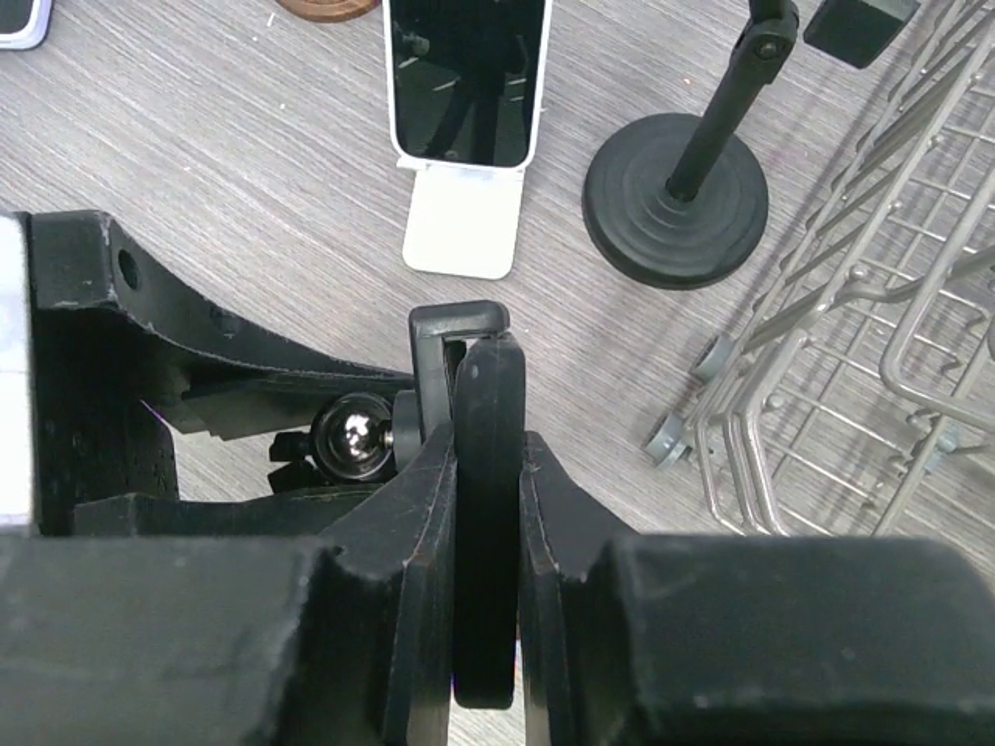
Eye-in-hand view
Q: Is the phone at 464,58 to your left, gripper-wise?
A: Yes.
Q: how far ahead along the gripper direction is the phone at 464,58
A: Around 210 millimeters.
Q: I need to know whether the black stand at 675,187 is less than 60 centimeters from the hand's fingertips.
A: Yes.
